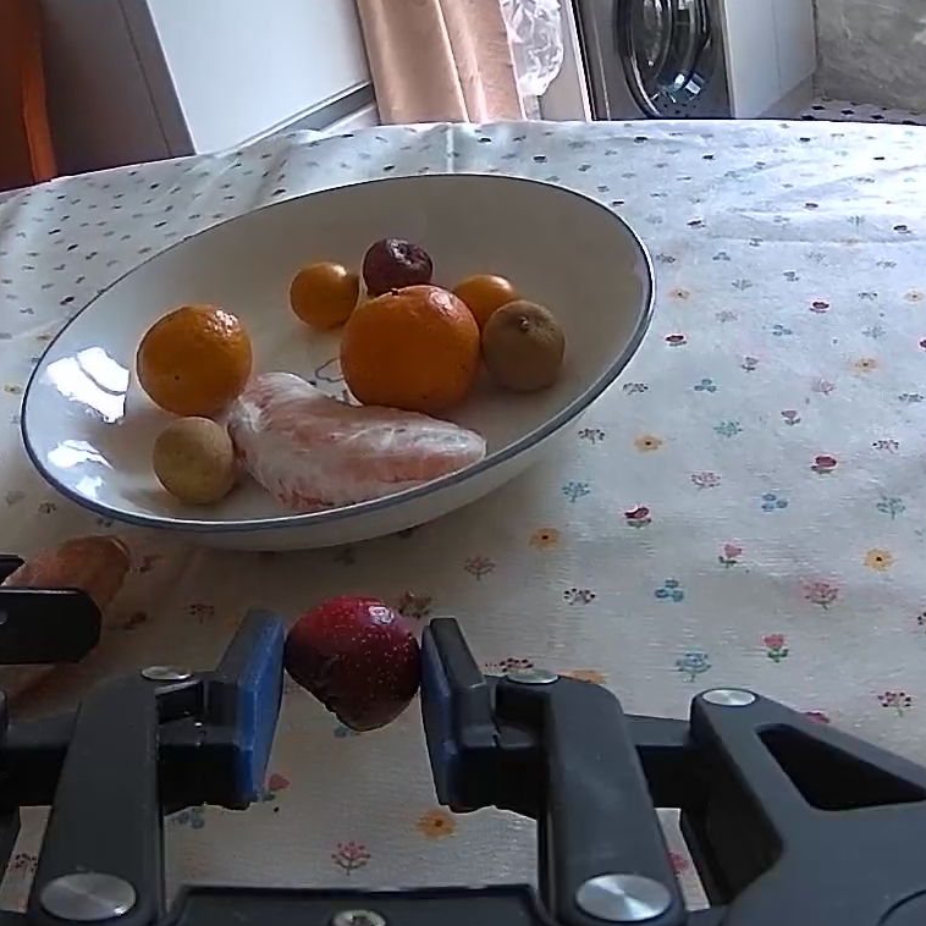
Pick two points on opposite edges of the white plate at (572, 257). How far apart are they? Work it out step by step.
Real size ~ 19.1 cm
Edge pixels: (26, 444), (652, 288)
Apparent size = sqrt((652 - 26)**2 + (444 - 288)**2) = 645 px
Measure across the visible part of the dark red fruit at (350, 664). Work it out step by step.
Real size ~ 1.7 cm
Edge pixels: (317, 698), (399, 615)
Apparent size = sqrt((399 - 317)**2 + (698 - 615)**2) = 117 px
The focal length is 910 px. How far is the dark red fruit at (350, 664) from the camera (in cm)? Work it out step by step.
Depth = focal length * real size / apparent size = 910 * 1.7 / 117 = 13.2 cm
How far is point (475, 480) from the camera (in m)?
0.208
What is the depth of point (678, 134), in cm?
44.9
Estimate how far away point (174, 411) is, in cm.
30.5
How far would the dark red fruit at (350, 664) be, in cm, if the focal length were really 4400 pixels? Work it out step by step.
Depth = focal length * real size / apparent size = 4400 * 1.7 / 117 = 63.9 cm
